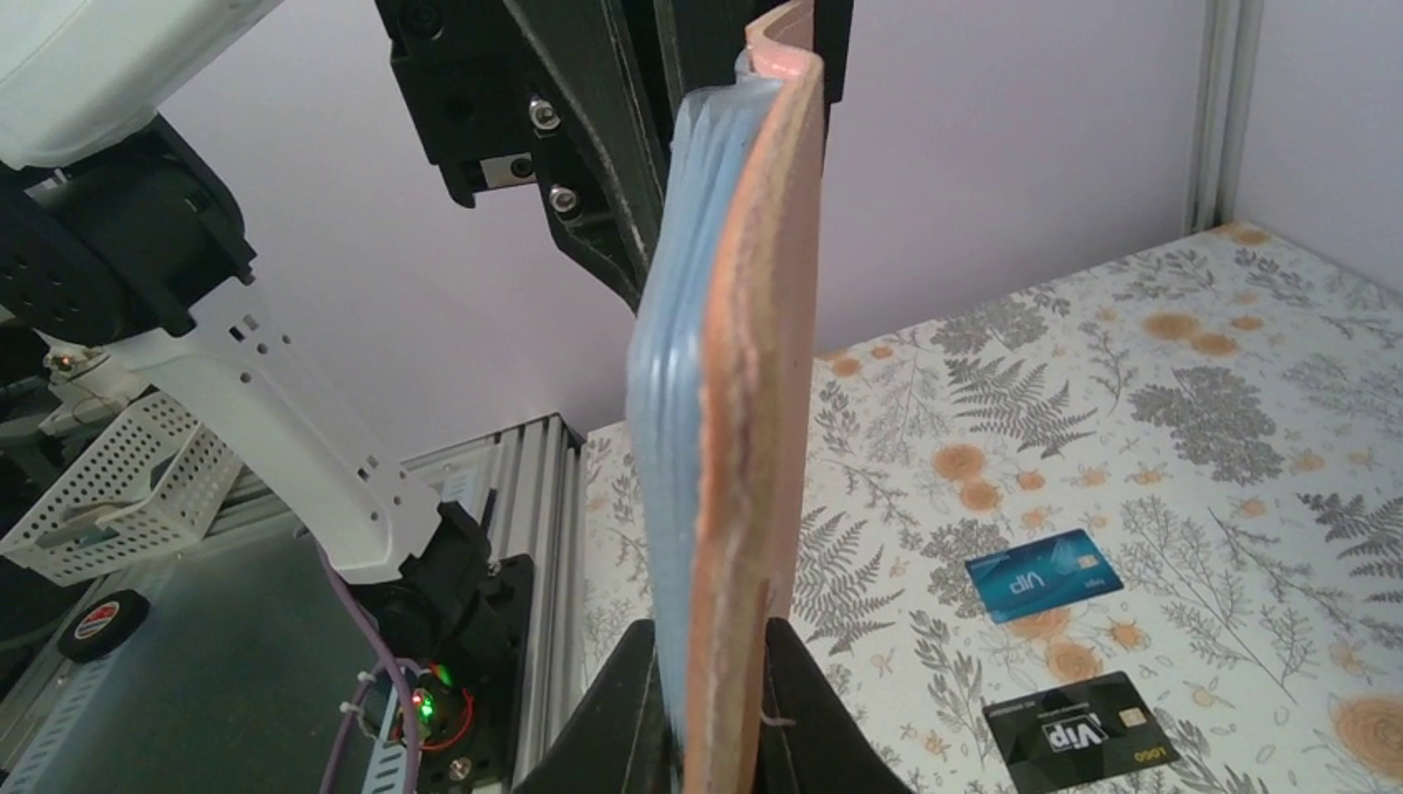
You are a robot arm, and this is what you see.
> Moving sideways, through which edge could the blue card @ (x=1049, y=571) leave the frame only after the longer trip: left or right?
left
> Suppose a robot must pull the black card @ (x=1079, y=735), not push it, so it ends up further off-centre in the image. Which side of the black card @ (x=1079, y=735) should the gripper hold, left or right?
right
